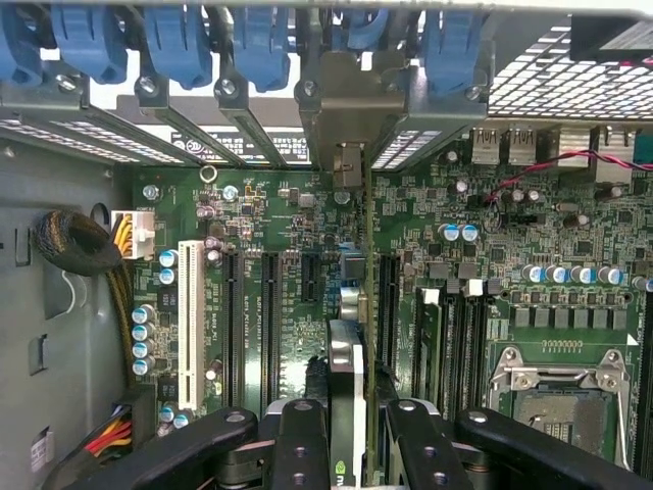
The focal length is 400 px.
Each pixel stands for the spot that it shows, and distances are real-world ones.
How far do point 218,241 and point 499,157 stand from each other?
5.73 inches

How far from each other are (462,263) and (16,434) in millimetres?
204

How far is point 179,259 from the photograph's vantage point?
0.657 feet

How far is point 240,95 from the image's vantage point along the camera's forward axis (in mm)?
100

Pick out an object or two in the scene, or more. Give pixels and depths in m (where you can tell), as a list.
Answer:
- graphics card [346,358]
- motherboard [285,235]: 0.210 m

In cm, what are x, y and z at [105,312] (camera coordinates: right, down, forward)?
(-11.0, 3.2, 19.9)

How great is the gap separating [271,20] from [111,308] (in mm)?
175

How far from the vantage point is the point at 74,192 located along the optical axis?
0.567 feet

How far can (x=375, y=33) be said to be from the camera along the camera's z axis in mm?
90

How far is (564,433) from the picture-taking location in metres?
0.21

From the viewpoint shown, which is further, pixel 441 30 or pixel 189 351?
pixel 189 351

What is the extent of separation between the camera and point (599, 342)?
213 millimetres

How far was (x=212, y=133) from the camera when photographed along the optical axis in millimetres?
137

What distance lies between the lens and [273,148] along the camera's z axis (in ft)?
0.53

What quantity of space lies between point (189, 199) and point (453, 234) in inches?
5.43

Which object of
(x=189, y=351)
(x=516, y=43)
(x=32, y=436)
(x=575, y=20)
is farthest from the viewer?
(x=189, y=351)

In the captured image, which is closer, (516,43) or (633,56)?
(633,56)

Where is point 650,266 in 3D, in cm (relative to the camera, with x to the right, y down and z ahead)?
(17.3, 0.9, 21.1)
